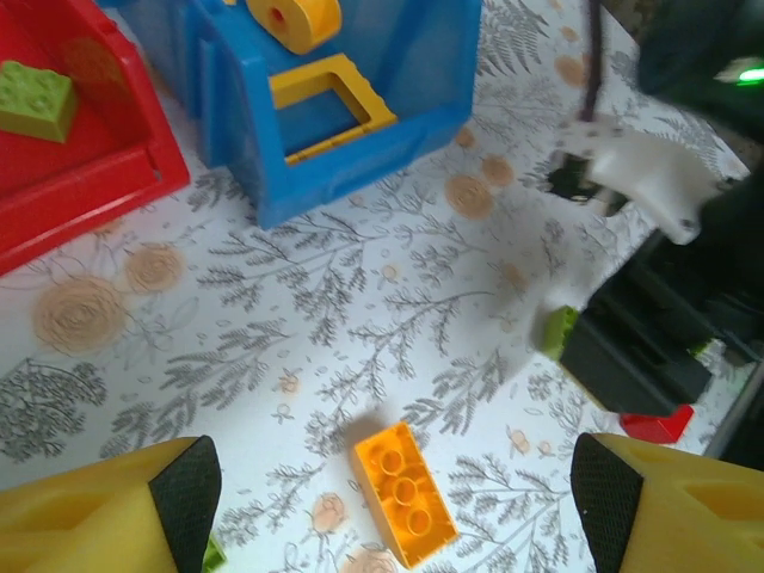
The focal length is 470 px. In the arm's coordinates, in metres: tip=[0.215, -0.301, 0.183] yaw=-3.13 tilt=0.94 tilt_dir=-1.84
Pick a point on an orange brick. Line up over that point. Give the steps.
Orange brick: at (407, 493)
Spot straight below the gripper: (280, 486)
Gap right in the picture ≈ 0.062 m
Gap up in the picture ≈ -0.005 m
Picture right, in the arm's axes = (cos(yaw), sin(yaw)) = (cos(-3.13), sin(-3.13)) = (-1.000, -0.012)
Picture up, in the arm's axes = (-sin(yaw), cos(yaw)) = (0.012, -1.000)
Move = gap right × picture right + gap up × picture up = 0.062 × (-1.000, -0.012) + (-0.005) × (0.012, -1.000) = (-0.062, 0.004) m
New position = tip + move = (0.215, -0.301) + (-0.062, 0.004) = (0.153, -0.297) m
Distance to move = √((-0.062)² + 0.004²) = 0.062 m
Already lined up (within 0.02 m)? 0.062 ≥ 0.02, so no
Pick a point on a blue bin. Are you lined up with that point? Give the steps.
Blue bin: at (357, 156)
Spot straight below the gripper: (280, 486)
Gap right in the picture ≈ 0.020 m
Gap up in the picture ≈ 0.168 m
Picture right, in the arm's axes = (cos(yaw), sin(yaw)) = (cos(-3.13), sin(-3.13)) = (-1.000, -0.012)
Picture up, in the arm's axes = (-sin(yaw), cos(yaw)) = (0.012, -1.000)
Move = gap right × picture right + gap up × picture up = 0.020 × (-1.000, -0.012) + 0.168 × (0.012, -1.000) = (-0.018, -0.168) m
New position = tip + move = (0.215, -0.301) + (-0.018, -0.168) = (0.197, -0.469) m
Distance to move = √((-0.018)² + (-0.168)²) = 0.169 m
Lined up (within 0.02 m)? 0.169 ≥ 0.02, so no
